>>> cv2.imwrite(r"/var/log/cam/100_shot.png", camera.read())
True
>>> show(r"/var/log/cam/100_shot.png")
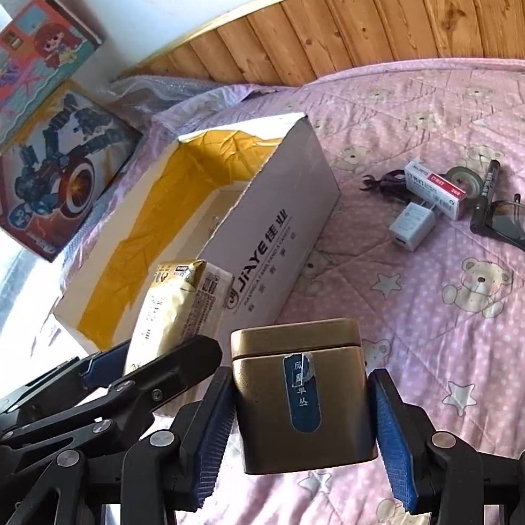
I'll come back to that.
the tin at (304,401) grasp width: 4.4 cm.
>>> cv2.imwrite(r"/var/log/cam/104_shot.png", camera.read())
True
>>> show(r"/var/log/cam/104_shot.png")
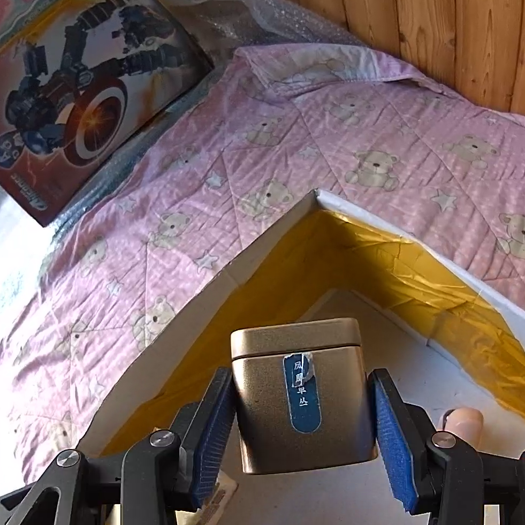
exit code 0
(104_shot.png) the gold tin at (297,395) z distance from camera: 10.4 cm.
